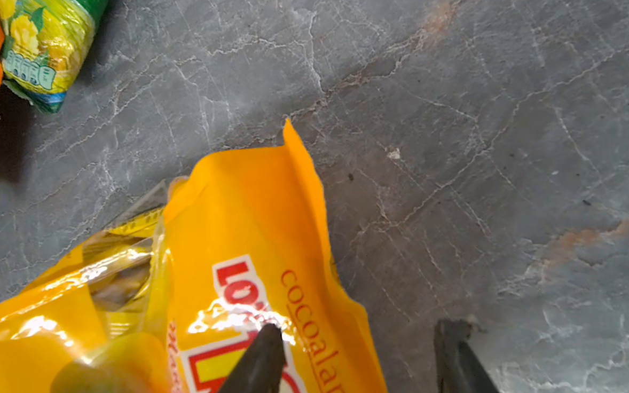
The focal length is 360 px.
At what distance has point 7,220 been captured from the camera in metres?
0.28

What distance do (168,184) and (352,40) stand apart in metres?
0.13

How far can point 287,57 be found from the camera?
0.18 m

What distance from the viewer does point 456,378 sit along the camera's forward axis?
0.265 ft

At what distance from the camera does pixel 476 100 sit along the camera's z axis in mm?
143

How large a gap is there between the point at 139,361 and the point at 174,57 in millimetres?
147

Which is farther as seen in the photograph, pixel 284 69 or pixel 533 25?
pixel 284 69

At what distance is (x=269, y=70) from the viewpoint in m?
0.18

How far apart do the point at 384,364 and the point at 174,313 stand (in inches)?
3.52

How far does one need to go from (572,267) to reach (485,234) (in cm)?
3.2

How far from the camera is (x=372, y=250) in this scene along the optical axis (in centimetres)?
16.6

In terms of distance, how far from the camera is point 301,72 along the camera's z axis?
177 mm

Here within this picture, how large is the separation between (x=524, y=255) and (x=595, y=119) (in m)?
0.06

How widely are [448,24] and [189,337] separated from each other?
0.15 meters

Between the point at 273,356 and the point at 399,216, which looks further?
the point at 399,216

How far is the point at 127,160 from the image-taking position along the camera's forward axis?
8.99 inches

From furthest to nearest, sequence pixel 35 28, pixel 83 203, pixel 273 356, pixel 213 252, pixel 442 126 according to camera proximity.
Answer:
1. pixel 83 203
2. pixel 35 28
3. pixel 442 126
4. pixel 213 252
5. pixel 273 356

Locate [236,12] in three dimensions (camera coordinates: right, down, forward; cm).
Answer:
(-4.2, -9.5, 19.2)

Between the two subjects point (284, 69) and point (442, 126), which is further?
point (284, 69)

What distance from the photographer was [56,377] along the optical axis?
0.541 feet

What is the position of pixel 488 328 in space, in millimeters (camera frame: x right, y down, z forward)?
(71, 48, 146)

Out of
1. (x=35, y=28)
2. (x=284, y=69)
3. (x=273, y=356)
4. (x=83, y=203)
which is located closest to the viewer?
(x=273, y=356)

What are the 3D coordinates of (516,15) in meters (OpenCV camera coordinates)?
(0.084, -0.070, 0.134)
